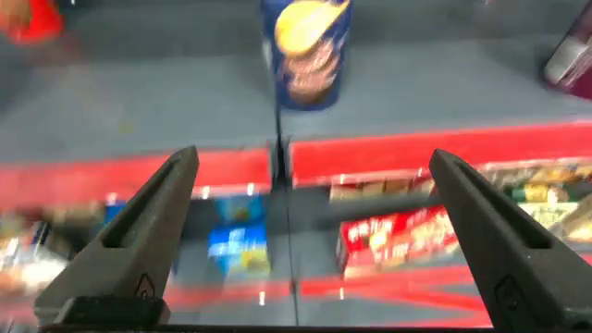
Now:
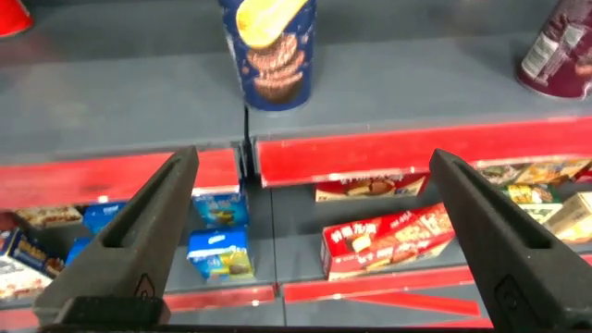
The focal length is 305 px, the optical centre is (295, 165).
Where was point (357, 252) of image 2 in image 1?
[373, 248]
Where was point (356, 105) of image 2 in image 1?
[383, 107]
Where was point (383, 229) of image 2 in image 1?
[399, 227]
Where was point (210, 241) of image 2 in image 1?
[230, 237]
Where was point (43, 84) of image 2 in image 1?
[80, 85]
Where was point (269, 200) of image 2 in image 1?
[285, 198]
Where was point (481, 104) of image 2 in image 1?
[505, 106]
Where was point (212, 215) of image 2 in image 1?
[230, 212]
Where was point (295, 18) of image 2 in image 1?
[333, 26]
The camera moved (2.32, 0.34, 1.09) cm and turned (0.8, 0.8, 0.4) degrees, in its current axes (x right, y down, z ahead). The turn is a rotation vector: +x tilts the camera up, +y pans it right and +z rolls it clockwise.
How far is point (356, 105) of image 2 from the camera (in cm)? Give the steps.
In image 1: (383, 107)
Lens distortion: small
Corrected for the turn = (383, 107) rotated by (-0.8, -0.8, -0.4) degrees = (378, 111)
Disparity in x = 378 − 356 = 22 px
Pixels from centre = 378 − 295 = 83 px
Depth = (focal length × move right − pixels from centre × move ahead) / disparity = (305 × 2.32 − 83 × 1.09) / 22 = (707.6 − 90.47) / 22 = 617.13 / 22 = 28.1 cm
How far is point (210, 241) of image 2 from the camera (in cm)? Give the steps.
In image 1: (230, 237)
Lens distortion: small
Corrected for the turn = (230, 237) rotated by (-0.8, -0.8, -0.4) degrees = (226, 242)
Disparity in x = 226 − 210 = 16 px
Pixels from centre = 226 − 295 = -69 px
Depth = (focal length × move right − pixels from centre × move ahead) / disparity = (305 × 2.32 − (-69) × 1.09) / 16 = (707.6 − (-75.21)) / 16 = 782.81 / 16 = 48.9 cm
